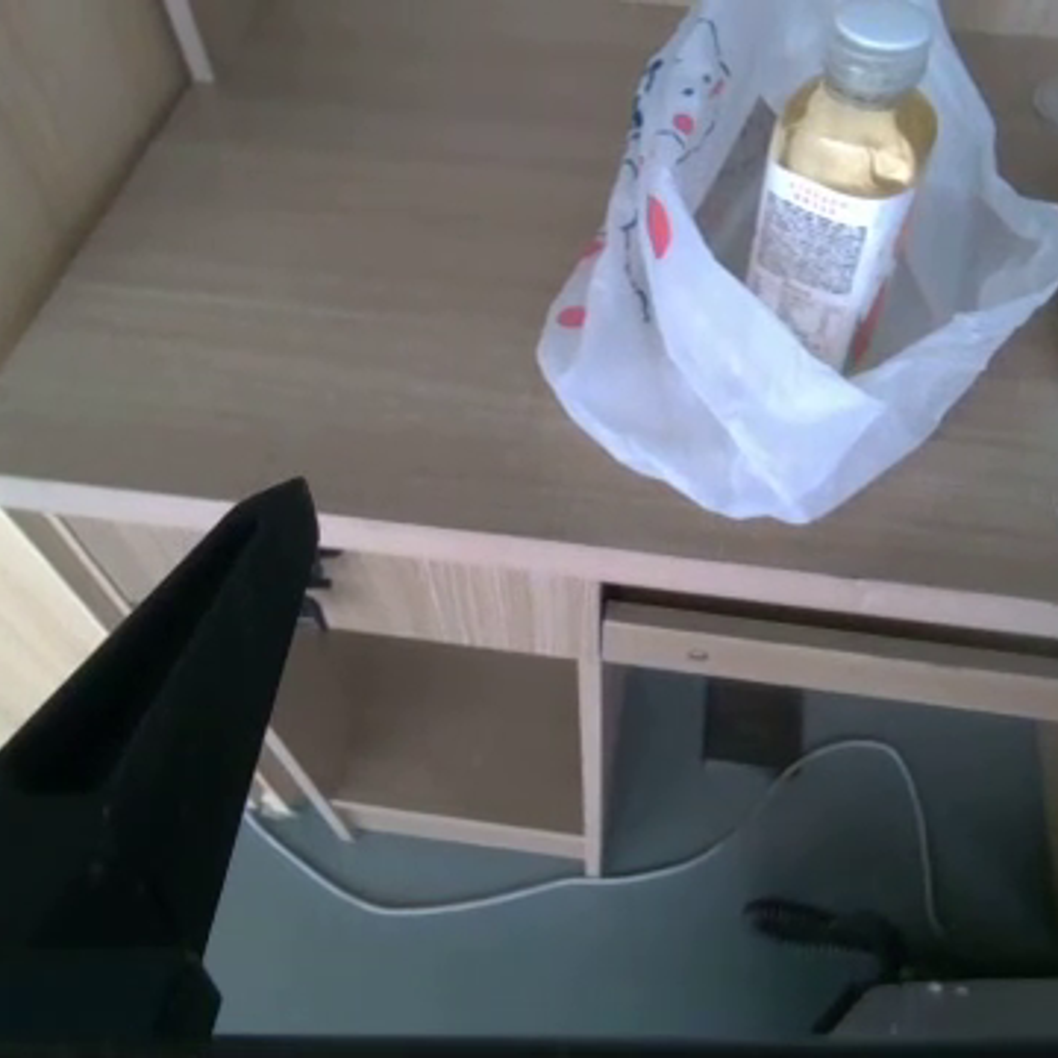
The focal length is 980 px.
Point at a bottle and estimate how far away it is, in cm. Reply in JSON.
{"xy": [853, 133], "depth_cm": 36.2}
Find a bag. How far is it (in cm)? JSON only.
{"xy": [686, 377], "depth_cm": 40.7}
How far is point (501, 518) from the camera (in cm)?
42.7
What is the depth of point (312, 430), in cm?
45.6
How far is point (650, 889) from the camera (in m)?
0.996
